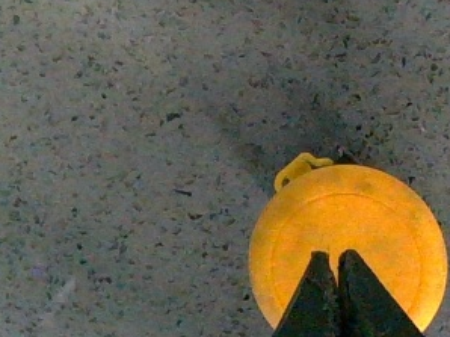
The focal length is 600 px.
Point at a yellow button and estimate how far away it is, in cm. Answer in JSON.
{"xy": [339, 209], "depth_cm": 11.0}
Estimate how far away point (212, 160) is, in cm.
18.6
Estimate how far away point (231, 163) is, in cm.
18.4
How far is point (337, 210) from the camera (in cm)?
11.0
